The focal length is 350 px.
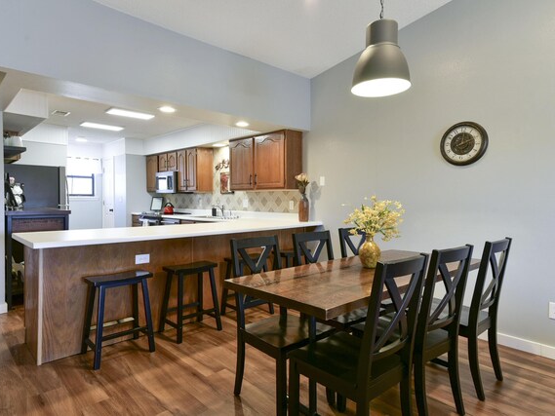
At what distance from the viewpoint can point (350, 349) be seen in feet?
5.71

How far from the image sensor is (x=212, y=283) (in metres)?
3.17

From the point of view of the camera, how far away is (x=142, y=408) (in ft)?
6.55

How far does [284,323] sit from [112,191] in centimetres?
695

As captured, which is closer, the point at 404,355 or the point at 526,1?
the point at 404,355

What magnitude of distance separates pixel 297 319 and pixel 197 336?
1.25 metres

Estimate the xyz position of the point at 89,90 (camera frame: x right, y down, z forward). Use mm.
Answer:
(-1527, -957, 2789)

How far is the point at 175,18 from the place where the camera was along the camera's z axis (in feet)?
9.88

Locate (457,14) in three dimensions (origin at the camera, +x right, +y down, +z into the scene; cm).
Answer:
(164, -176, 316)

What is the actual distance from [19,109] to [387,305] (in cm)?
407

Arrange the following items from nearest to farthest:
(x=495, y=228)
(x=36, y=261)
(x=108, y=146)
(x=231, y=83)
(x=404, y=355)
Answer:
(x=404, y=355) → (x=36, y=261) → (x=495, y=228) → (x=231, y=83) → (x=108, y=146)

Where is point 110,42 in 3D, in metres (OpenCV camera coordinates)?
(-1.35, -1.34, 2.79)

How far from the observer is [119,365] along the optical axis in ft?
8.20

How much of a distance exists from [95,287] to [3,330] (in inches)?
54.3

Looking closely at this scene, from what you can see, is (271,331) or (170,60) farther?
(170,60)

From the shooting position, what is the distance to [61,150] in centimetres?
628

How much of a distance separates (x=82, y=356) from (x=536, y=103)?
4.06 meters

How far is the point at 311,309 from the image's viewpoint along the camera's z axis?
1520mm

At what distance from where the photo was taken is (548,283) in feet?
9.00

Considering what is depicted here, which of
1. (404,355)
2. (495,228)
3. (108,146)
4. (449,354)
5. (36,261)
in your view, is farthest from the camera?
(108,146)

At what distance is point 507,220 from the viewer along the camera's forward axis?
9.58 ft

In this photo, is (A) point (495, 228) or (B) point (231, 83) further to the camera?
(B) point (231, 83)

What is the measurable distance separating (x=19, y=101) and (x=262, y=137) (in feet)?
9.02
